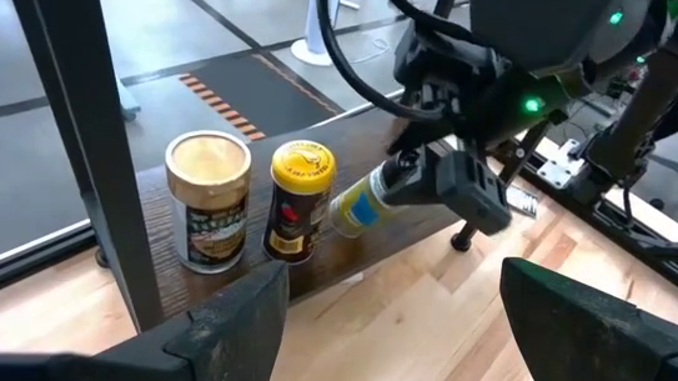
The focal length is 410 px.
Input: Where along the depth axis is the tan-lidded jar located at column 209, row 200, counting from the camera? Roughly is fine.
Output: 293 millimeters
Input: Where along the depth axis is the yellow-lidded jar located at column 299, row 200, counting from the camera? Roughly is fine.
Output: 318 millimeters
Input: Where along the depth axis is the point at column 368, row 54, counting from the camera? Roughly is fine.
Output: 2783 millimeters
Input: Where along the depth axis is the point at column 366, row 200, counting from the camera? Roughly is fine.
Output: 363 millimeters
